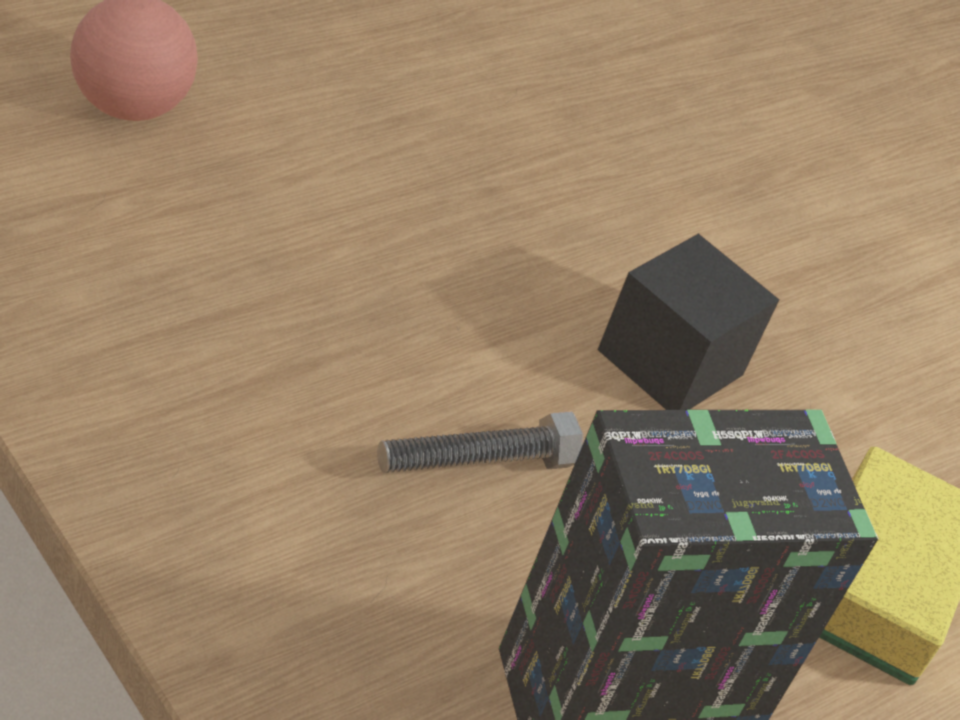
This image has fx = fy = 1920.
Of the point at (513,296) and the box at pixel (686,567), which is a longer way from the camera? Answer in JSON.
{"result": "point at (513,296)"}
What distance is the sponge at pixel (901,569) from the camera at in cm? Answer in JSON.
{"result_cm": 89.1}
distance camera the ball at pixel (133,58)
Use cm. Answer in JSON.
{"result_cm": 98.9}
